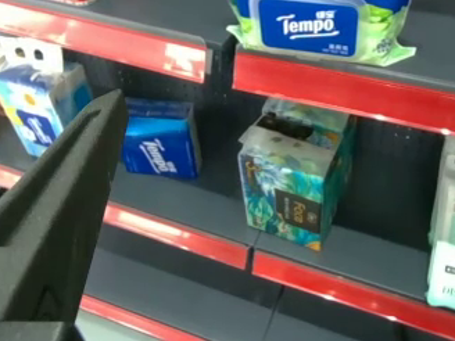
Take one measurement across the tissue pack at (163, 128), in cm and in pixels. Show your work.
True size ≈ 13.1 cm
Edges: (160, 173), (166, 101)
Apparent size = √((166 − 160)² + (173 − 101)²) = 72 px
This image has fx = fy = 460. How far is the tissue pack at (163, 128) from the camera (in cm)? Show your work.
Distance from the camera = focal length × true size ÷ apparent size = 460 × 13.1 ÷ 72 = 83.7 cm
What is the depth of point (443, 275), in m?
0.67
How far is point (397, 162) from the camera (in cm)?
87.4
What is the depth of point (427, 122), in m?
0.44
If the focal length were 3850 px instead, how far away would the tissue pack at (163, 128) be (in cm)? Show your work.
Distance from the camera = focal length × true size ÷ apparent size = 3850 × 13.1 ÷ 72 = 700.5 cm
